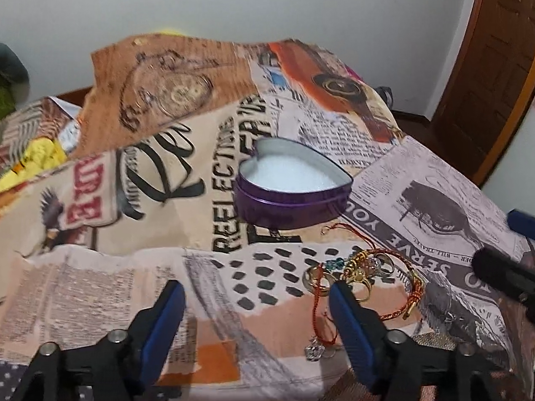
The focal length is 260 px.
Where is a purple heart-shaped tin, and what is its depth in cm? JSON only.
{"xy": [292, 194], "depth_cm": 19.0}
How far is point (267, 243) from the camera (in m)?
0.191
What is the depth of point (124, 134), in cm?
46.1
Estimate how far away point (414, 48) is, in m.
1.327
